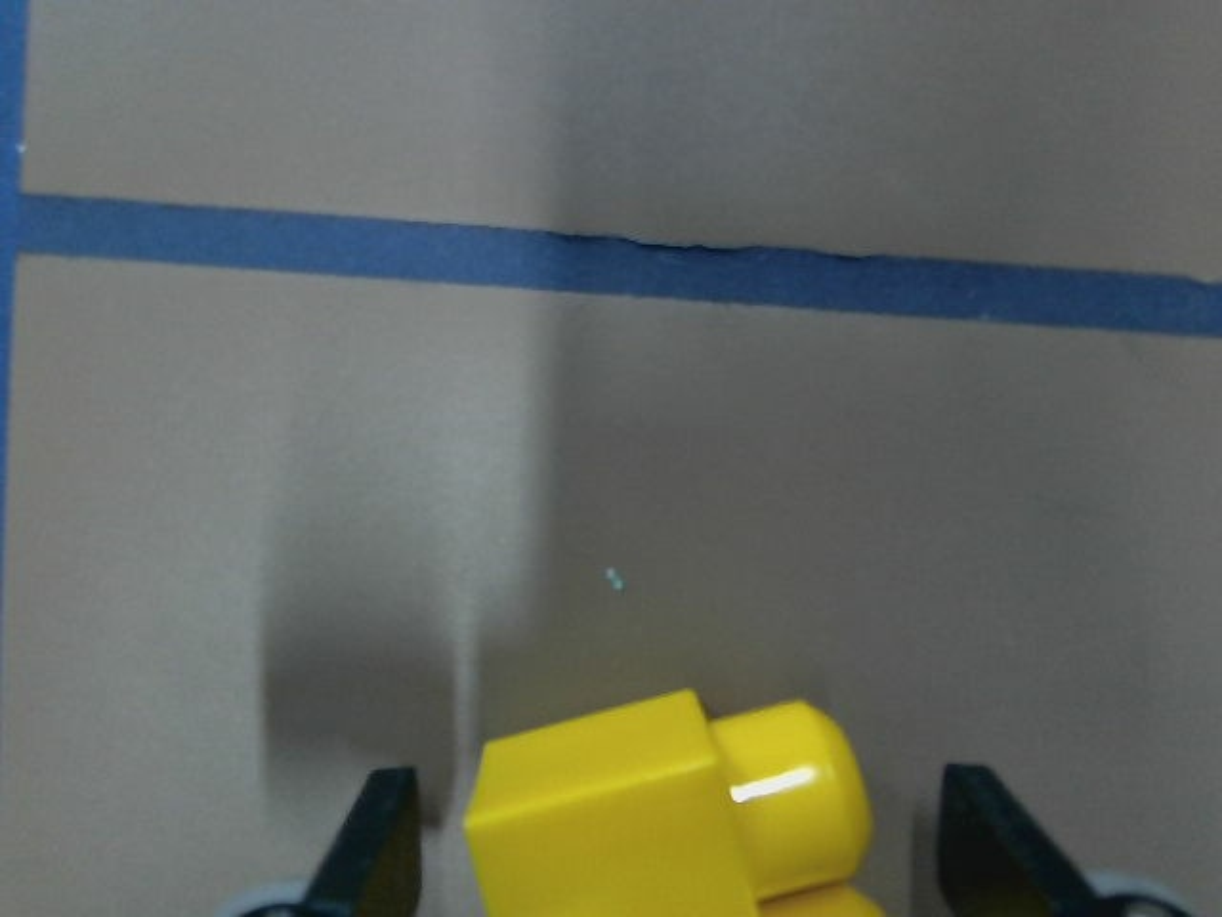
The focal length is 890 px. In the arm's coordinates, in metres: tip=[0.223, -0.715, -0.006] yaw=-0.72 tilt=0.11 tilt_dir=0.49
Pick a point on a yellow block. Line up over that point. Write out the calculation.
Yellow block: pixel (671, 801)
Where the gripper would land: (684, 779)
Error right in the picture ≈ -0.006 m
Error up in the picture ≈ 0.011 m (measured in the arm's xy plane; from this camera angle, the point appears below the landing spot)
Picture right, in the arm's axes = (cos(yaw), sin(yaw)) = (cos(-0.72), sin(-0.72)) = (0.752, -0.659)
Picture up, in the arm's axes = (-sin(yaw), cos(yaw)) = (0.659, 0.752)
Move = error right × picture right + error up × picture up = -0.006 × (0.752, -0.659) + 0.011 × (0.659, 0.752) = (0.003, 0.012) m
Goal = tip + move = (0.223, -0.715) + (0.003, 0.012) = (0.226, -0.703) m
Length of the move = √(0.003² + 0.012²) = 0.012 m
Lined up before the move (within 0.02 m)? 0.012 < 0.02, so yes
